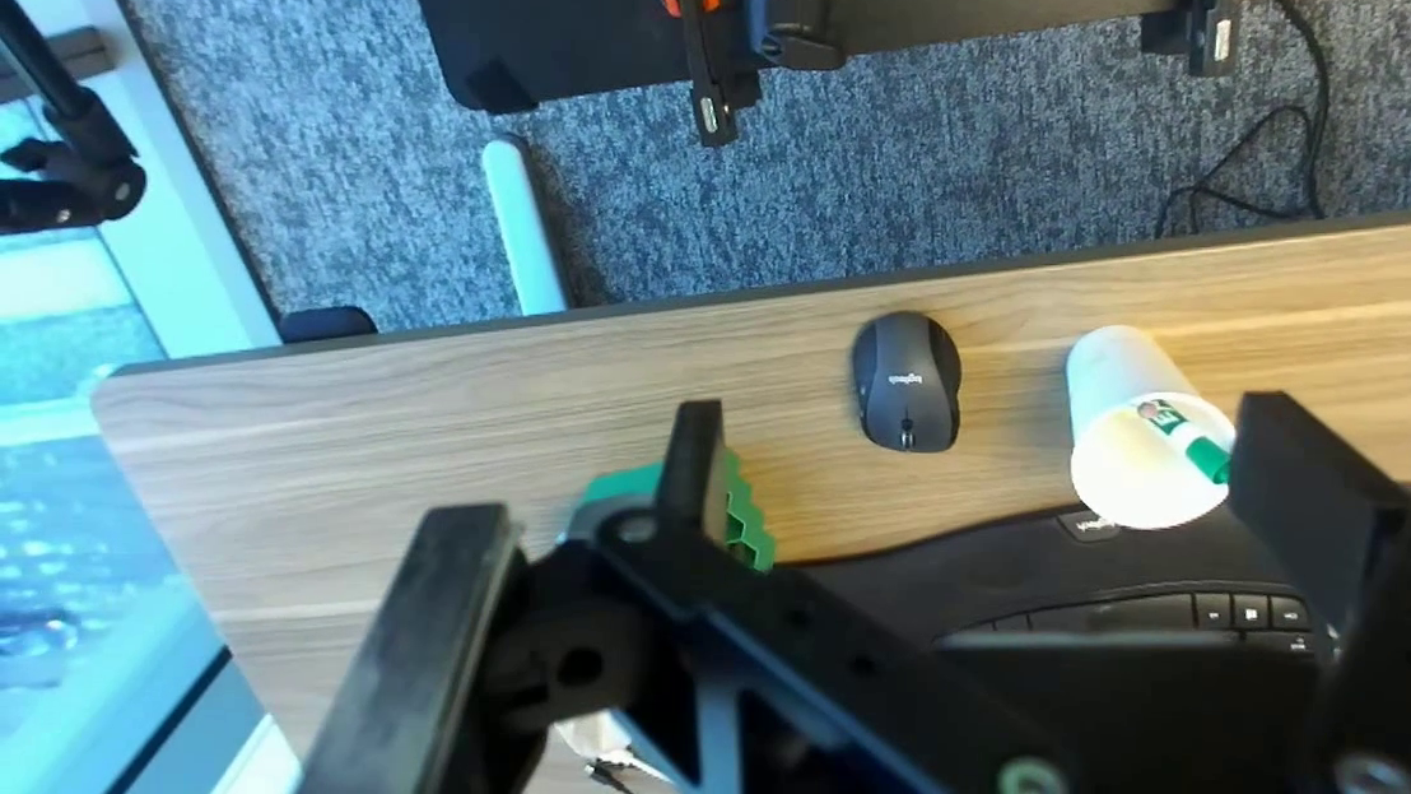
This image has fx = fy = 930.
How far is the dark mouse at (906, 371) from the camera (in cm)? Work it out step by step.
True span ≈ 8.7 cm
Endpoints: (906, 312), (906, 450)
Apparent span = 450 − 312 = 138 px
Depth = focal length × true span ÷ apparent span = 930 × 8.7 ÷ 138 = 58.6 cm
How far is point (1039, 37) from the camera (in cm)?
124.2
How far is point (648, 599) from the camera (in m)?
0.10
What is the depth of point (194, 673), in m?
1.40
